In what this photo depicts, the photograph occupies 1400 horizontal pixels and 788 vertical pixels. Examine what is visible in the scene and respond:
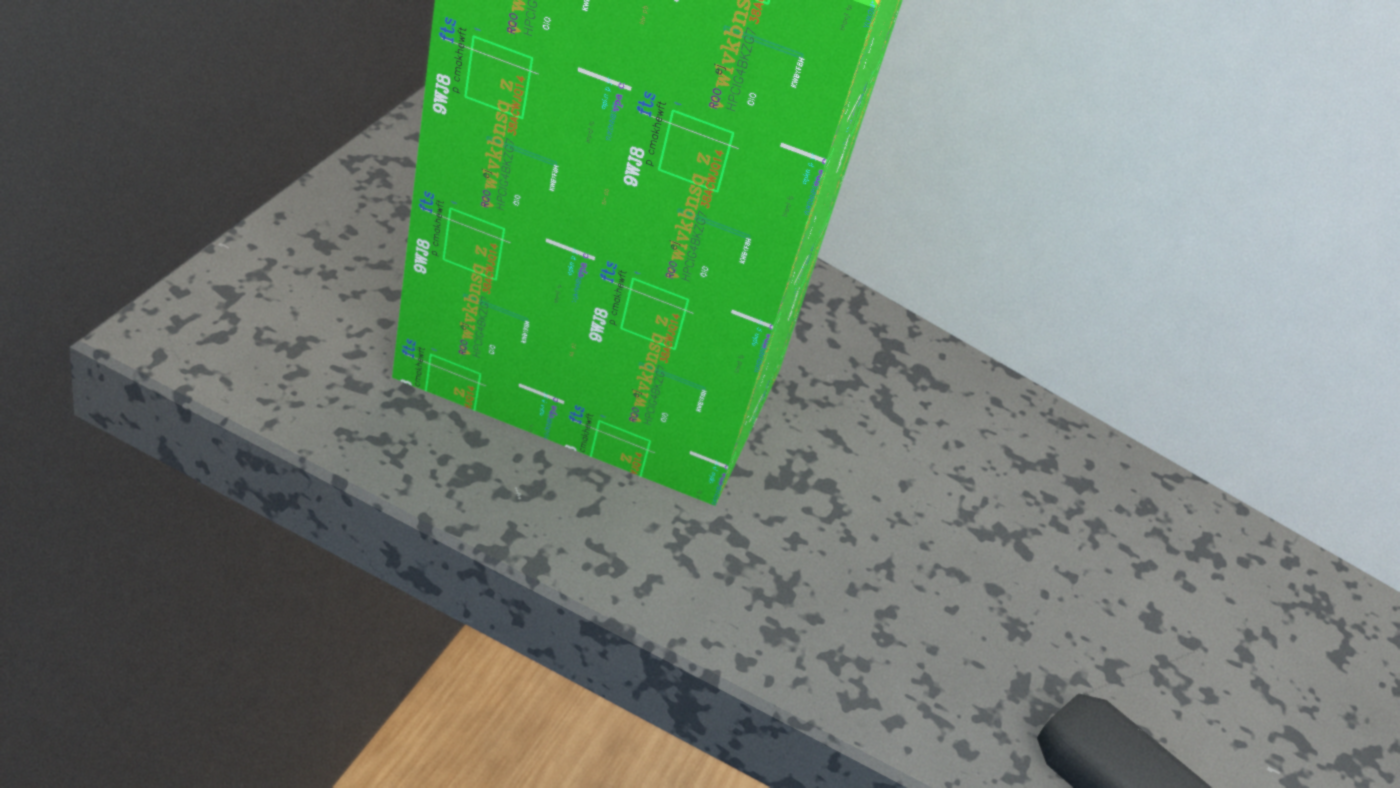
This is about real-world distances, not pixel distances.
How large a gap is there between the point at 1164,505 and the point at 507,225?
21.8cm

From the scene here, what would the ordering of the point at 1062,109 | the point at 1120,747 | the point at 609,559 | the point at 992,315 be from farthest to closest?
1. the point at 992,315
2. the point at 1062,109
3. the point at 609,559
4. the point at 1120,747

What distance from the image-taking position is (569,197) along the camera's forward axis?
393mm

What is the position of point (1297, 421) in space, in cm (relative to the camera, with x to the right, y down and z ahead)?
(17.4, 0.8, 46.8)

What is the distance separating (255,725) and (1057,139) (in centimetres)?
82.0

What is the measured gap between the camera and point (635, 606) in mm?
410

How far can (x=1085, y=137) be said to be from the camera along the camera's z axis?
46.2cm

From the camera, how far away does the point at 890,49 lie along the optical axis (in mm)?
483

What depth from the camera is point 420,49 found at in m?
0.88

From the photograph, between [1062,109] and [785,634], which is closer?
[785,634]

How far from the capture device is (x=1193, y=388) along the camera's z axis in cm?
48.2

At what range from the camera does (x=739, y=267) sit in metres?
0.39

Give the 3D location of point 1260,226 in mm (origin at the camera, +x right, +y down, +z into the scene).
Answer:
(156, -47, 445)

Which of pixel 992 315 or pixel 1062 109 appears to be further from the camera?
pixel 992 315

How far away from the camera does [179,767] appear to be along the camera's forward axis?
1018 millimetres

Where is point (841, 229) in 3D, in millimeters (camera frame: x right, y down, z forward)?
(46, -54, 526)

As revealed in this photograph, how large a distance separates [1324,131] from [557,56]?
205mm

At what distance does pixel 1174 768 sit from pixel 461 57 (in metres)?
0.24

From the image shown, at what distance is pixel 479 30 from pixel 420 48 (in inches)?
20.66

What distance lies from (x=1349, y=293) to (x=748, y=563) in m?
0.18

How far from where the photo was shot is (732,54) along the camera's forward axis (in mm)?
355

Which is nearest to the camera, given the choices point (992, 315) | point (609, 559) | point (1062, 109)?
point (609, 559)
